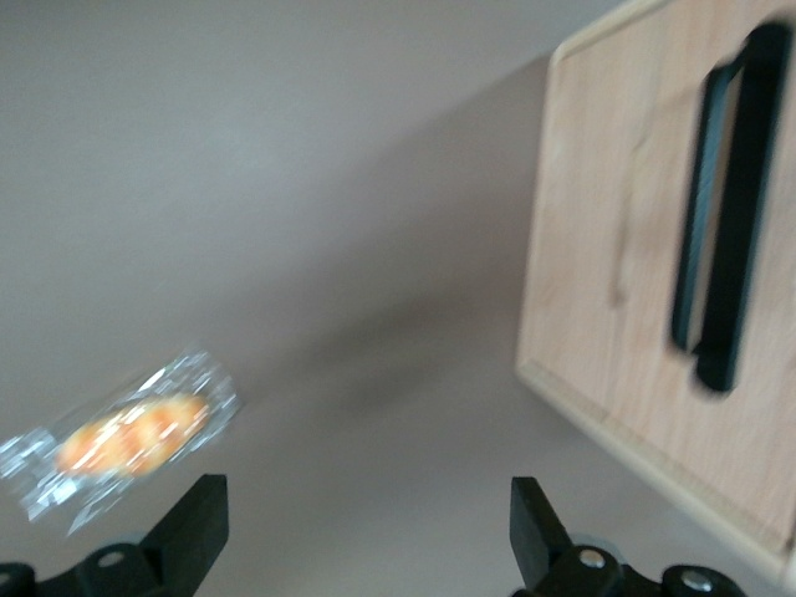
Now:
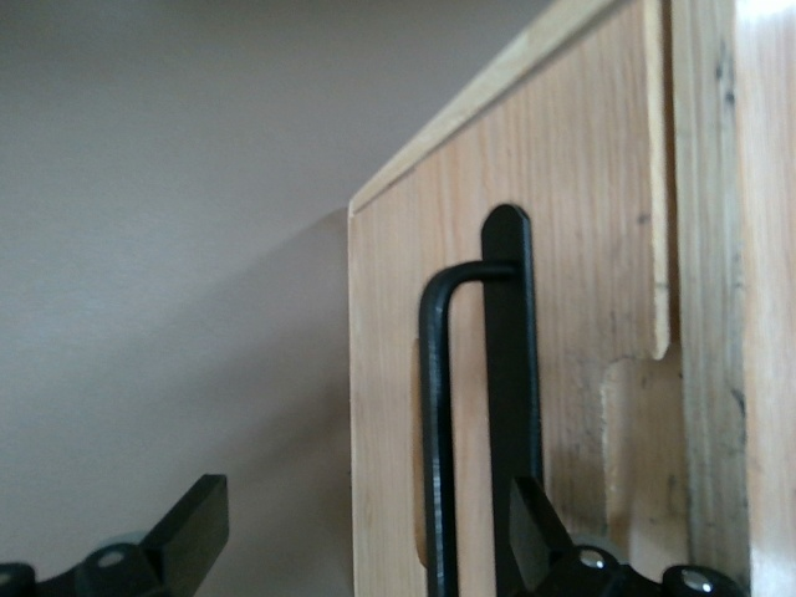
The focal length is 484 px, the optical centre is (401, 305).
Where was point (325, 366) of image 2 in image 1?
[520, 186]
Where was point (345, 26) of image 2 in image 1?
out of view
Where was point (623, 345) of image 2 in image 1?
out of view
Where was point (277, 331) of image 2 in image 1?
[490, 153]
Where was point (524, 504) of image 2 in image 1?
on the gripper
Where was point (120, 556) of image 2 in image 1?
on the gripper
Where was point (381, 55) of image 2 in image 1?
out of view
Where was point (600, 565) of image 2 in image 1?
on the gripper
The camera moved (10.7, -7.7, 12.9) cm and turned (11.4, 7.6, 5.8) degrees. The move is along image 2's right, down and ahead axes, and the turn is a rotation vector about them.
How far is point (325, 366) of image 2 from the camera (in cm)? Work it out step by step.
Match in image 1: (520, 186)
Lens distortion: small
With the camera's turn undone = (520, 186) rotated by (-11.4, -7.6, -5.8) degrees = (444, 278)
Parallax in x = 444 - 325 = 119 px
Pixels from centre = 444 - 401 = 43 px
Depth = (focal length * move right - pixels from centre * move ahead) / parallax = (484 * 10.7 - 43 * 12.9) / 119 = (5178.8 - 554.7) / 119 = 4624.1 / 119 = 38.9 cm
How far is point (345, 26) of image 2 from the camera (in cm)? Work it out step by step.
Match in image 1: out of view, so can't triangulate
Depth by eye: about 39.0 cm
